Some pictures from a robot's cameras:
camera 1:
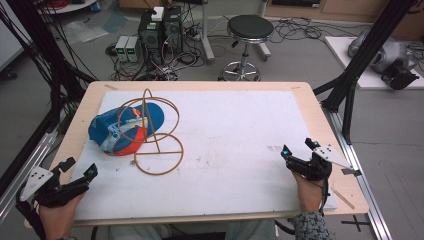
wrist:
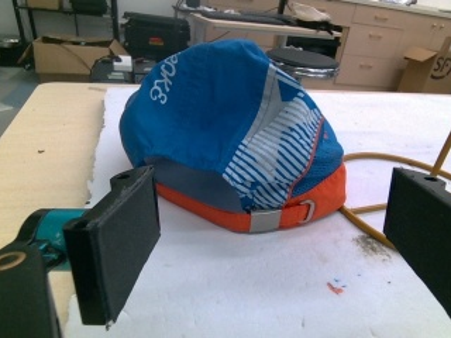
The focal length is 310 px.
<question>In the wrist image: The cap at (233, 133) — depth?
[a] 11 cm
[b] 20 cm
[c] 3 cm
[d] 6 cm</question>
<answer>[b] 20 cm</answer>
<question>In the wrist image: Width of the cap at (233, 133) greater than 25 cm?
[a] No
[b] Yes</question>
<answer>[a] No</answer>
